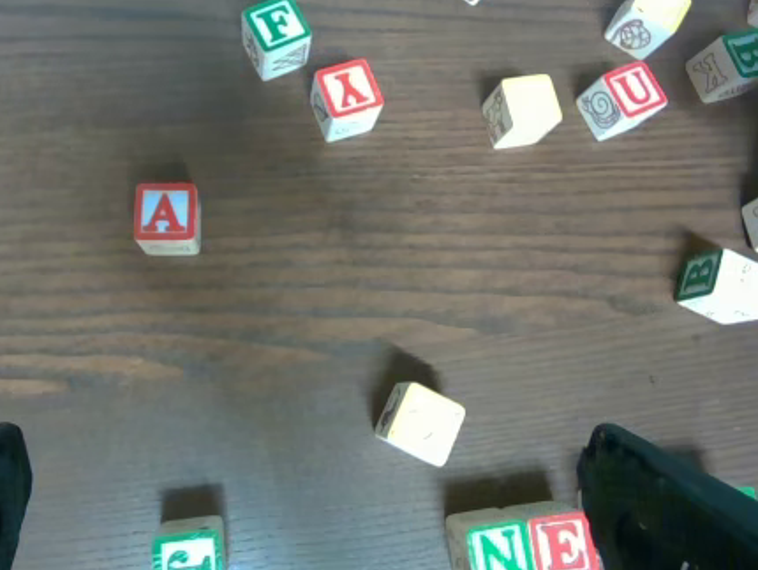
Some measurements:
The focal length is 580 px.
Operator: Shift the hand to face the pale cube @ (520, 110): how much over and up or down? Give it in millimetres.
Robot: right 122 mm and up 5 mm
